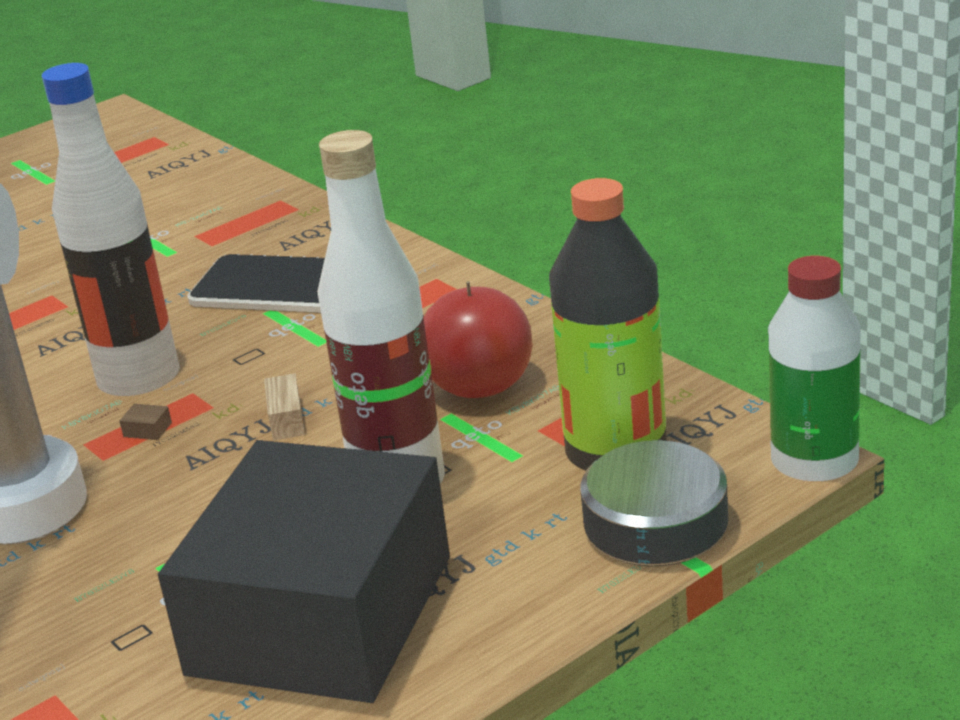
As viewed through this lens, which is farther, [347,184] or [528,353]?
[528,353]

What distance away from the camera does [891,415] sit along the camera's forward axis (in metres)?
2.417

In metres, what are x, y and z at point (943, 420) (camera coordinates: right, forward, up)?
(0.655, 2.393, -0.086)

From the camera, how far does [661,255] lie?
2906 millimetres

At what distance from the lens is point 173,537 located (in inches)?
40.96

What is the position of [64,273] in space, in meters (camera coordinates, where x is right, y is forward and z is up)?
(-0.337, 1.371, 0.070)

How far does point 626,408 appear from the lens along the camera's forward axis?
3.362 feet

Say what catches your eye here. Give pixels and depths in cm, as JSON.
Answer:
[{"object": "can", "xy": [654, 503], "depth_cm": 96.0}, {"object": "box", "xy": [308, 569], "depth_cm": 87.9}]

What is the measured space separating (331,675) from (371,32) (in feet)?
10.764

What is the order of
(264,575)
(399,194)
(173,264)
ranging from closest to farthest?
(264,575)
(173,264)
(399,194)

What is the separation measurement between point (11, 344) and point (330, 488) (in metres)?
0.225

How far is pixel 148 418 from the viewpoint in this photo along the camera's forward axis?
3.734 ft

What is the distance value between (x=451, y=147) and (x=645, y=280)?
7.989ft

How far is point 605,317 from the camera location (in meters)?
0.992

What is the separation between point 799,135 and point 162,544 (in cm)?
244.2

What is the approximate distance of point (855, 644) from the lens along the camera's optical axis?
201.1 centimetres

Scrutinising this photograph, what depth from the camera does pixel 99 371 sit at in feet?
3.909

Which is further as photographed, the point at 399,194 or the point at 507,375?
the point at 399,194
